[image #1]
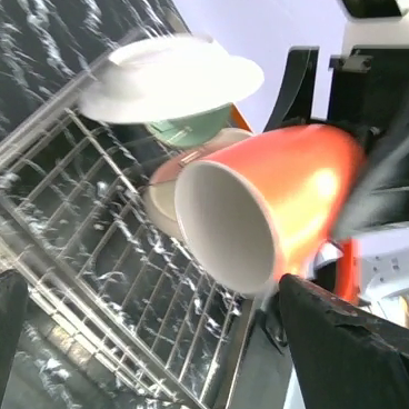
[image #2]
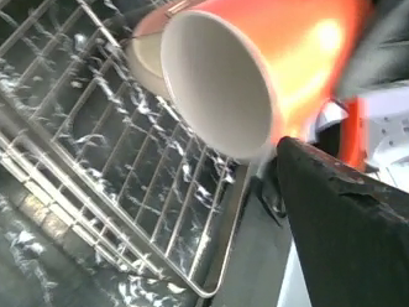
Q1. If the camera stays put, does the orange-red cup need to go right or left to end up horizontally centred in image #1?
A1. Left

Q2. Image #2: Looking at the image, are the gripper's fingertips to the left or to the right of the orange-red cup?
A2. Left

